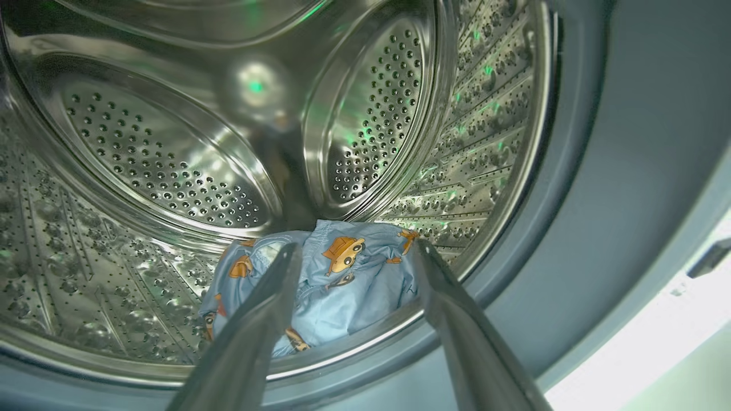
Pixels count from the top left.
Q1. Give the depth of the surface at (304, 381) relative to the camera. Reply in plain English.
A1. Depth: 22.1 centimetres.

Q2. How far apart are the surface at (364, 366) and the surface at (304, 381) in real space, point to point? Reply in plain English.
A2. Around 4.9 centimetres, point to point.

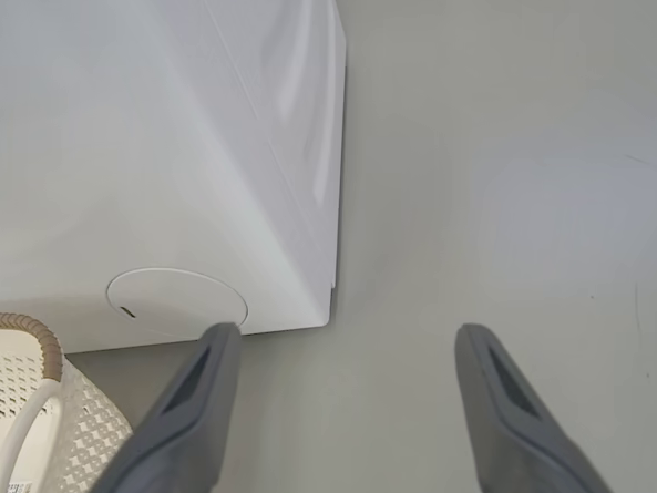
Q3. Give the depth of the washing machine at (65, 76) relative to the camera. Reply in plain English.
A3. Depth: 24.3 centimetres.

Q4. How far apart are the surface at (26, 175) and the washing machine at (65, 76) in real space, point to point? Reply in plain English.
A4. Around 8.1 centimetres, point to point.

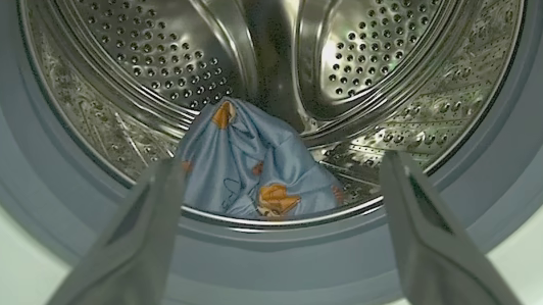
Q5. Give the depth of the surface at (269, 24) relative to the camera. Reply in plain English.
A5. Depth: 53.6 centimetres.

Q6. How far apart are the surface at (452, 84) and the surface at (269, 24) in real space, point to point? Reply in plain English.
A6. Around 20.6 centimetres, point to point.

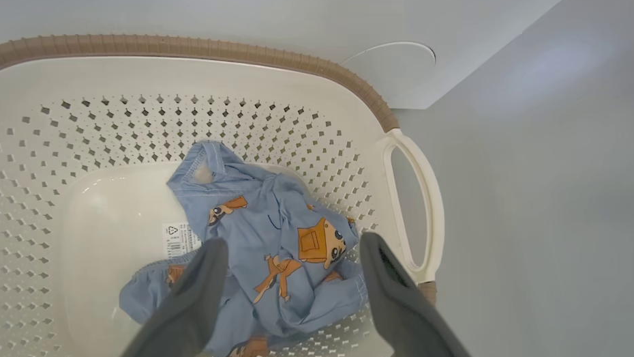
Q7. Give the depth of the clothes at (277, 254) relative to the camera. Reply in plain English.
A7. Depth: 28.7 centimetres.

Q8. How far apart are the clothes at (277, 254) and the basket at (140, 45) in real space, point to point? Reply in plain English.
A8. Around 18.7 centimetres, point to point.

